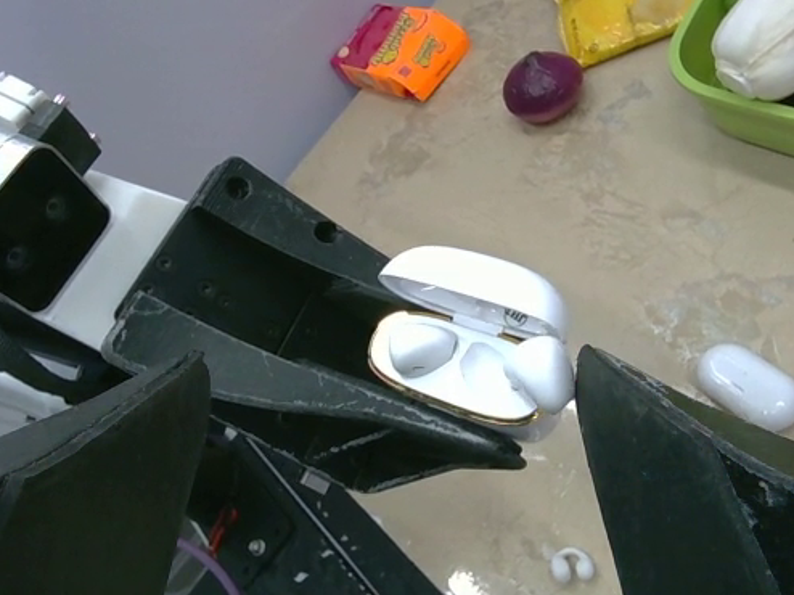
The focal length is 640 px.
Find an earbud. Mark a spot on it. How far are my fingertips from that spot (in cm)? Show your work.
Where the fingertips would meet: at (389, 362), depth ≈ 14.9 cm
Earbud: at (537, 365), depth ≈ 15.0 cm
Forward = object depth − fingertip depth = 15.0 − 14.9 = 0.1 cm
Right of the fingertips ≈ 3.5 cm
Down from the fingertips ≈ 0.1 cm
Distance = √(forward² + right² + down²) = √(0.1² + 3.5² + 0.1²) = 3.5 cm
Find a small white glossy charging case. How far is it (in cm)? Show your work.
Pixel: (491, 301)
Edges: (449, 410), (495, 258)
Size in pixels = √((495 − 449)² + (410 − 258)²) = 159 px
Real size ≈ 4.1 cm
Depth = focal length × real size ÷ size in pixels = 640 × 4.1 ÷ 159 = 16.5 cm
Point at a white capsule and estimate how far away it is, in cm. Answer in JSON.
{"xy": [738, 380], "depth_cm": 40.6}
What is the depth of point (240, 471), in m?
0.590
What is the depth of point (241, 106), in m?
0.778
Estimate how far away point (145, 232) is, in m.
0.206
